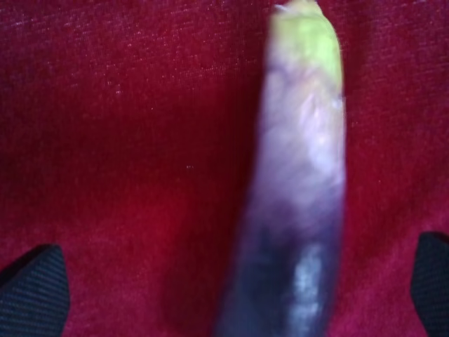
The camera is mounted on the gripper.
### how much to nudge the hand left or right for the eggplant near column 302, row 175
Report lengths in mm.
26 millimeters to the right

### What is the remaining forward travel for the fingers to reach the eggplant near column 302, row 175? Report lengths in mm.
~53 millimeters

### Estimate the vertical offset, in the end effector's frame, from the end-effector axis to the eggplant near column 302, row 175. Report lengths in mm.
4 millimeters up

